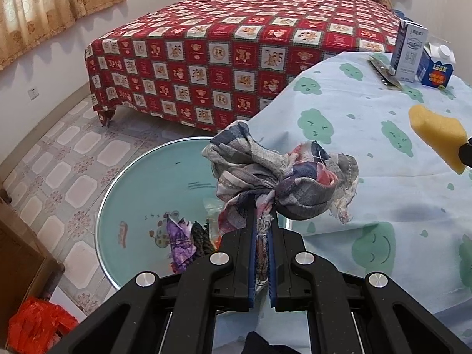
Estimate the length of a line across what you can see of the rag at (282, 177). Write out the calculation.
True span ≈ 7.0 cm
Opposite edges: (219, 227), (322, 147)
Apparent span = √((322 - 219)² + (227 - 147)²) = 130 px
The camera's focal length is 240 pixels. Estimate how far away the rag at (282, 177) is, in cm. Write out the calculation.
Distance = focal length × true span / apparent span = 240 × 7.0 / 130 = 12.9 cm
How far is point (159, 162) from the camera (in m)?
0.309
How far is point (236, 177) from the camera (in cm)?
11.9
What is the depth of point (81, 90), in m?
1.646
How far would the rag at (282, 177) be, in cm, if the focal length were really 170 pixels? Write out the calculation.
Distance = focal length × true span / apparent span = 170 × 7.0 / 130 = 9.2 cm
